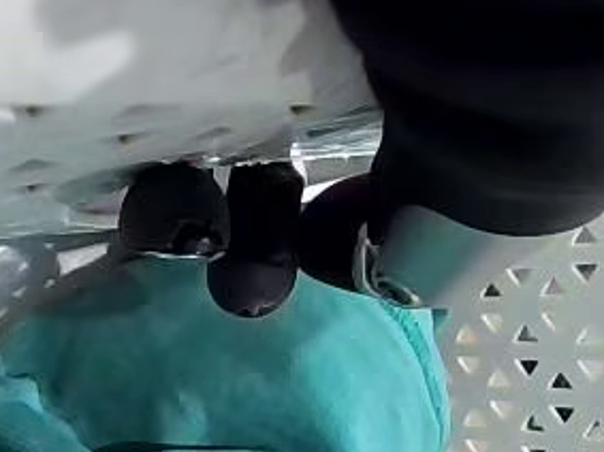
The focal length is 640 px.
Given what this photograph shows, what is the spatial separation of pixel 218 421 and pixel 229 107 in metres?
0.091

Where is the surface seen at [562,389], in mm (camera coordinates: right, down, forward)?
(77, 50, 213)

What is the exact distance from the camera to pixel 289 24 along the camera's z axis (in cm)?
6.7

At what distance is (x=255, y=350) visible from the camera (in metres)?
0.152

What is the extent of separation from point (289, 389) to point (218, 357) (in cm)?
1.8

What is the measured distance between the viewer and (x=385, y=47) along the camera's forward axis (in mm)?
64

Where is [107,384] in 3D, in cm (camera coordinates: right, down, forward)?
(-4.5, 3.7, 14.5)

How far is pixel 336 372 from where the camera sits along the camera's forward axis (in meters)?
0.155

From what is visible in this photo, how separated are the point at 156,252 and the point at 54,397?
6.5 cm

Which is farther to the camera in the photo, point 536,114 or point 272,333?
point 272,333

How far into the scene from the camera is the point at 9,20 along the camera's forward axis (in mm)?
51

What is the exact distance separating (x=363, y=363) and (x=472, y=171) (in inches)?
3.83

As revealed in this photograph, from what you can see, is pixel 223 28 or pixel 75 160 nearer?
pixel 223 28

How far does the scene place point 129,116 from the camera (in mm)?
72

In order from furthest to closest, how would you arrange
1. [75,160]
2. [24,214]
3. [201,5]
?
[24,214] > [75,160] > [201,5]

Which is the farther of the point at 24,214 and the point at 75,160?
the point at 24,214

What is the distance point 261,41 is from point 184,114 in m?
0.014

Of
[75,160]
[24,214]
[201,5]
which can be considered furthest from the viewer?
[24,214]

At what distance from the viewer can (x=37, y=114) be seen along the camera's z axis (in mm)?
63

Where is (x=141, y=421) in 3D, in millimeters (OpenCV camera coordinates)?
(-37, 45, 145)

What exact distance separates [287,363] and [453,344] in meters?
0.093

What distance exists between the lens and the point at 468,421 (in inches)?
8.96

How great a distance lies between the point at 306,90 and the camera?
8.2cm
